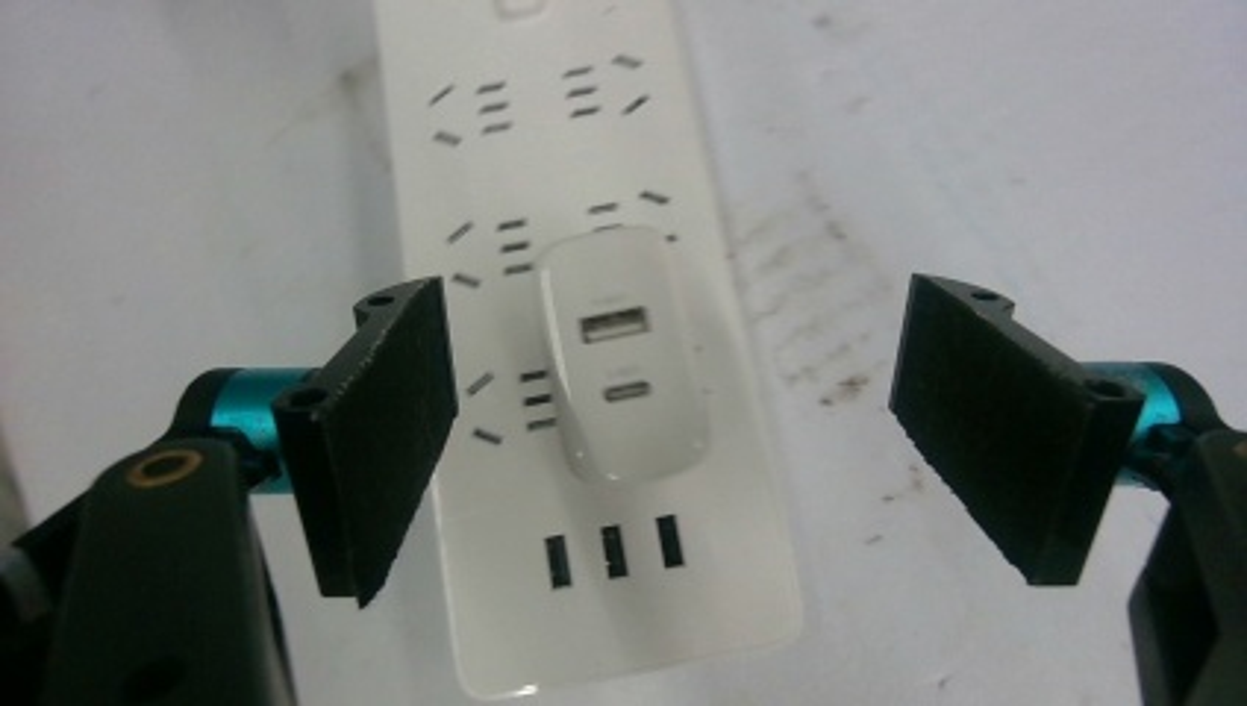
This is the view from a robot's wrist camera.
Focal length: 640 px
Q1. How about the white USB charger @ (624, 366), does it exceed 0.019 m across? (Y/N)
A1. Y

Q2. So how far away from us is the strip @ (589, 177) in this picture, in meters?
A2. Looks like 0.176 m.

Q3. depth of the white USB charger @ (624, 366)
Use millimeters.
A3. Somewhere near 166 mm.

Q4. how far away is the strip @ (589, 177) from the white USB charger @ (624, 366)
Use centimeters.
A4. The distance is about 5.3 cm.

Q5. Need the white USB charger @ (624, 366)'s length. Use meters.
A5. My estimate is 0.067 m.

